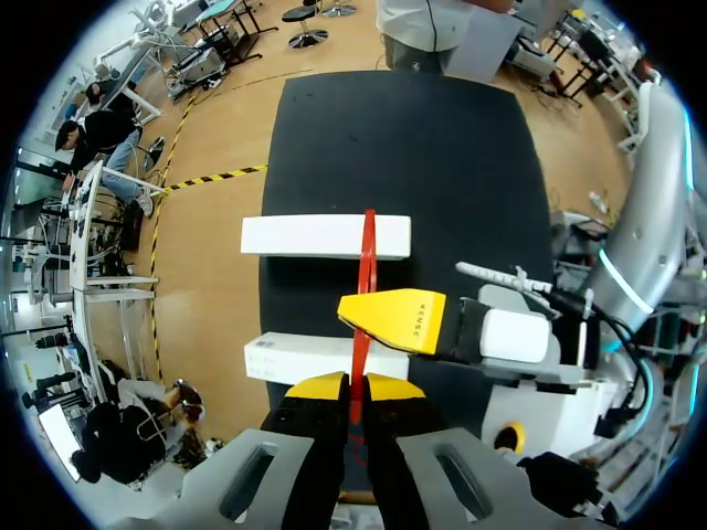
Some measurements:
Estimate, in the real 3D scene, the distance from pixel [244, 413] to pixel [446, 389]. Answer in m. Return JSON.
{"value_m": 1.5}
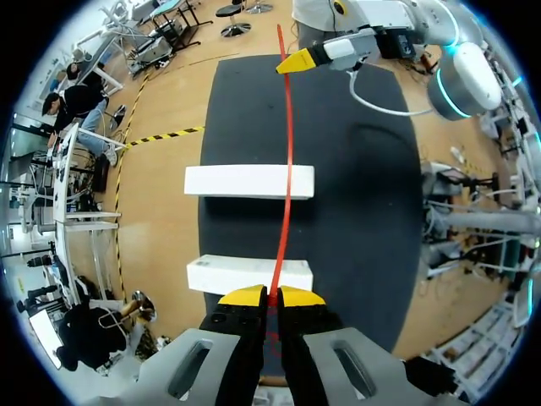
Estimate, in the real 3D scene, the distance from pixel [368, 275] to pixel [407, 169]. Answer in m. Return JSON.
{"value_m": 0.3}
